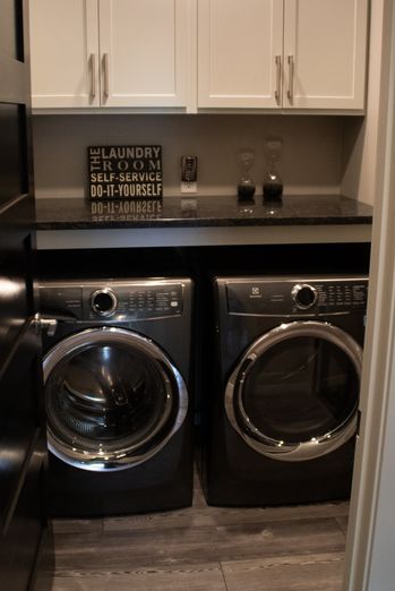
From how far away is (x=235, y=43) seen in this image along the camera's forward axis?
271 centimetres

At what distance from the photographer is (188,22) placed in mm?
2658

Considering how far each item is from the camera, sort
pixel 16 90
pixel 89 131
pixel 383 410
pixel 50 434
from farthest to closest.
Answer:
pixel 89 131, pixel 50 434, pixel 16 90, pixel 383 410

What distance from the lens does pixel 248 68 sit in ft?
8.95

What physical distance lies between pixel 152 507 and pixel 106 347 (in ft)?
2.15

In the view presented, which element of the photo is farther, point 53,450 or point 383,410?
point 53,450

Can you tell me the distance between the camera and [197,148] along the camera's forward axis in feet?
10.2

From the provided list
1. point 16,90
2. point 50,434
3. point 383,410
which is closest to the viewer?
point 383,410

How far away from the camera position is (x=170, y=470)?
2501 mm

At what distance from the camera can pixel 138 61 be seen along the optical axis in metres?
2.66

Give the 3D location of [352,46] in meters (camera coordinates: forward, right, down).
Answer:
(2.78, 0.64, -1.02)

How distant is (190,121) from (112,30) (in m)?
0.59

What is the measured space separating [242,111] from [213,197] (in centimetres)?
46

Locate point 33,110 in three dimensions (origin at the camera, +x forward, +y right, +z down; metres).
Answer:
(2.64, -0.65, -0.73)

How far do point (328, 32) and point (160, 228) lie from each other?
1099 millimetres

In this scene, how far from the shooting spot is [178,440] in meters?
2.47

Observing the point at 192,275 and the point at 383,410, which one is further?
the point at 192,275

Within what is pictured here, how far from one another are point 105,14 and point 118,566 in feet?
6.65

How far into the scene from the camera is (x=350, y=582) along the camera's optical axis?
1467 mm

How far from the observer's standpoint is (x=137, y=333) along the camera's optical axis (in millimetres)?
2324

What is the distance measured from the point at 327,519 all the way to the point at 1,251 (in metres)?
1.70

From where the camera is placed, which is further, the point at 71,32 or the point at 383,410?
the point at 71,32

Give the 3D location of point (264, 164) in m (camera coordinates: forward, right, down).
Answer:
(3.15, 0.31, -0.61)
